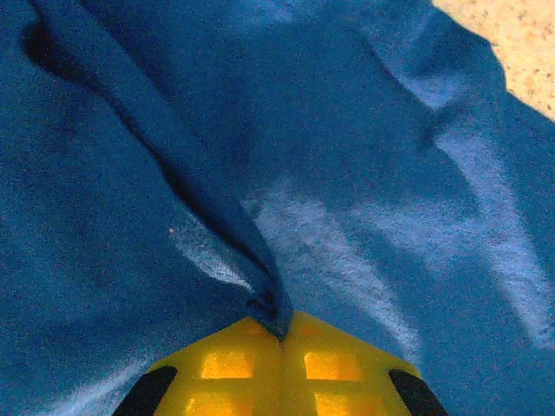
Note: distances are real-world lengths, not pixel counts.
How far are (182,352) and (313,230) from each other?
0.303 ft

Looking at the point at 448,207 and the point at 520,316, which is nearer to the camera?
the point at 448,207

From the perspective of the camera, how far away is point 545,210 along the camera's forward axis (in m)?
0.16

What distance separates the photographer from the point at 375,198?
0.493 feet

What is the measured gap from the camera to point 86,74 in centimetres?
11.7

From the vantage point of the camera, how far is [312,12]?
0.12m

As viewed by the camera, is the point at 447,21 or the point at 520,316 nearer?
the point at 447,21

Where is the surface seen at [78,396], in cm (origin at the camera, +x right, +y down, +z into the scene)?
(-8.9, 8.4, 14.9)

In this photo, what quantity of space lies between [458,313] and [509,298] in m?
0.03

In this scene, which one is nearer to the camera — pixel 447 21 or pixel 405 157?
pixel 447 21

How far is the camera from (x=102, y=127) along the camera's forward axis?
124 mm

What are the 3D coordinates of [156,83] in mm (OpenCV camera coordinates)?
(-45, -46, 124)

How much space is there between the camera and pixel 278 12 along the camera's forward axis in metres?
0.12

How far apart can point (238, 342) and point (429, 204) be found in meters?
0.12

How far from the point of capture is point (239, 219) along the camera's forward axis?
0.14 m

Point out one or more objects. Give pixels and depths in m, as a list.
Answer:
- blue cloth (261, 287): 0.145 m

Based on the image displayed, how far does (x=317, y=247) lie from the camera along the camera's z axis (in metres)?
0.15
